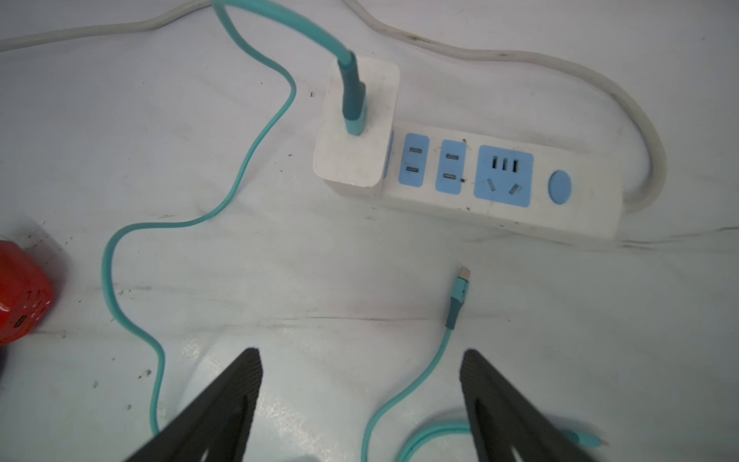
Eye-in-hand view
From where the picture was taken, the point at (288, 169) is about 8 inches away.
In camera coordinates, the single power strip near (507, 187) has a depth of 6 inches.
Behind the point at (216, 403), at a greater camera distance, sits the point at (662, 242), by 4 inches.
